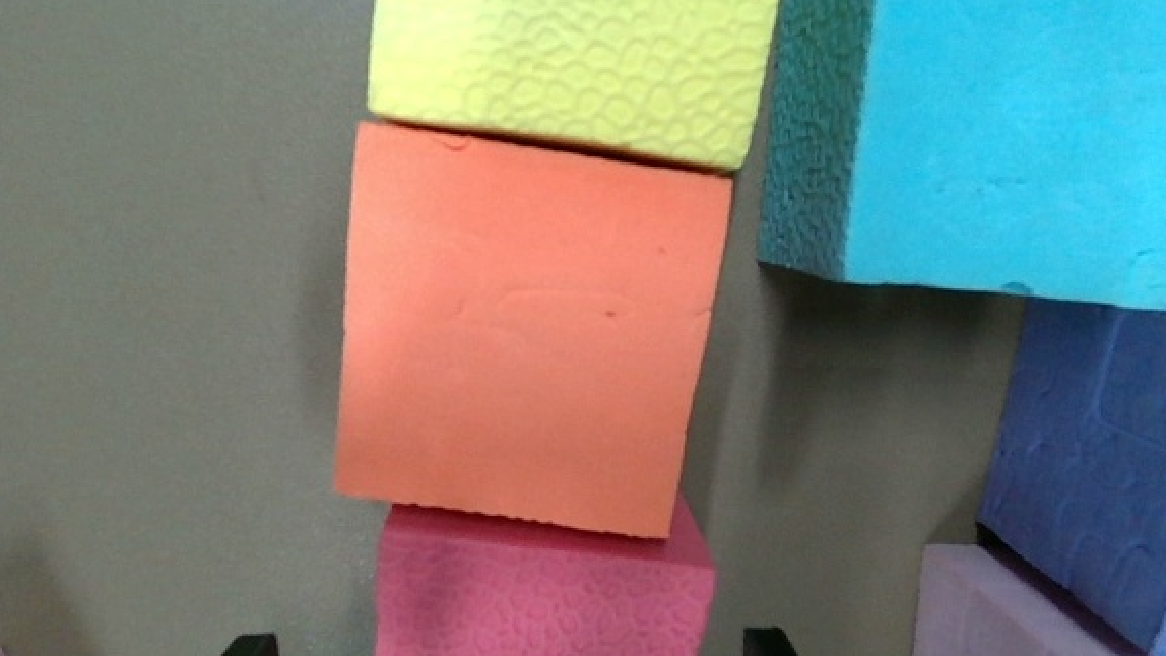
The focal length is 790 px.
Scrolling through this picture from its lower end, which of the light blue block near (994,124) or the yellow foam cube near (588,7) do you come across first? the light blue block
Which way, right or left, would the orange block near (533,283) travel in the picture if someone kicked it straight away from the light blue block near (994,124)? left
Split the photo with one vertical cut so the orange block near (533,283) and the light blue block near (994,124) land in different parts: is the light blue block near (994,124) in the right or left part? right
